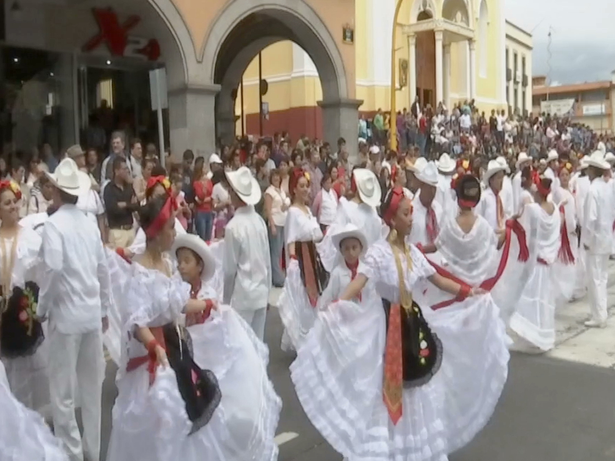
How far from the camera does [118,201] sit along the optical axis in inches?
377

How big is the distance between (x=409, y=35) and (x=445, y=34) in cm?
162

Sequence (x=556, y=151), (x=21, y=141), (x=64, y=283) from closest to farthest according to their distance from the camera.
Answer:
1. (x=64, y=283)
2. (x=21, y=141)
3. (x=556, y=151)

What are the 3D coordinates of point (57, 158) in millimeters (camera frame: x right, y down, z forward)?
(-5347, -1552, 17069)

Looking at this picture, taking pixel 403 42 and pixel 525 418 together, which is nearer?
pixel 525 418

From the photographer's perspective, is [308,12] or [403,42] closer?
[308,12]

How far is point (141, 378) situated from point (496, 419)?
124 inches

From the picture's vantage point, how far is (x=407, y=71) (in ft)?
99.5

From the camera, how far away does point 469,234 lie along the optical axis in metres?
7.68

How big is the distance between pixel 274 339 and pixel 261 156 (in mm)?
5647

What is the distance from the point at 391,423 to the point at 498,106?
1355 inches

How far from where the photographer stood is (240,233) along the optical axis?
7.11 m

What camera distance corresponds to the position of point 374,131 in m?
22.9

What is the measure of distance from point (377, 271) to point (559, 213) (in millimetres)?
4424

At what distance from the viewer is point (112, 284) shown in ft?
18.8

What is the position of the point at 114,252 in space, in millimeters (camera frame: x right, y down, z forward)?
(-1424, 162, 5866)

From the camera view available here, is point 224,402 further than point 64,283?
No

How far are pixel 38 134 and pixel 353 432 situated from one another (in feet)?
49.9

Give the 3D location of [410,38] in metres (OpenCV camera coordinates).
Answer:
(4.05, -7.52, 30.73)

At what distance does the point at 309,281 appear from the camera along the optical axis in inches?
313

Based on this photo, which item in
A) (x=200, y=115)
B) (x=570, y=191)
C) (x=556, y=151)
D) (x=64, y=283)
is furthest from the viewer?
(x=556, y=151)

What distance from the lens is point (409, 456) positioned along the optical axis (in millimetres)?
4605

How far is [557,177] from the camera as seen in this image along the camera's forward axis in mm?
11792
